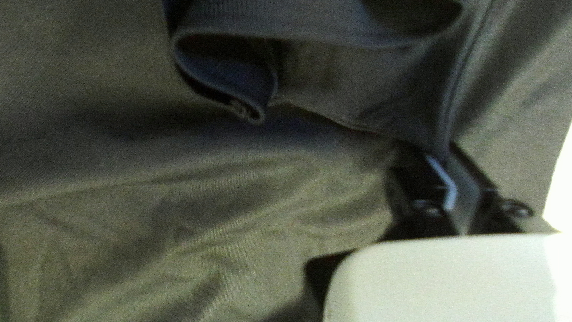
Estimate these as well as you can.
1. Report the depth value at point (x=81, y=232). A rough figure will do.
Depth: 20 centimetres.
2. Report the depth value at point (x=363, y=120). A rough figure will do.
Depth: 16 centimetres.
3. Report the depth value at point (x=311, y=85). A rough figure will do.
Depth: 16 centimetres.
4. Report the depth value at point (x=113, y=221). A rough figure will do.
Depth: 20 centimetres.
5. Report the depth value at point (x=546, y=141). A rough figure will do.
Depth: 17 centimetres.
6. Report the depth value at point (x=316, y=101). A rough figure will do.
Depth: 16 centimetres.
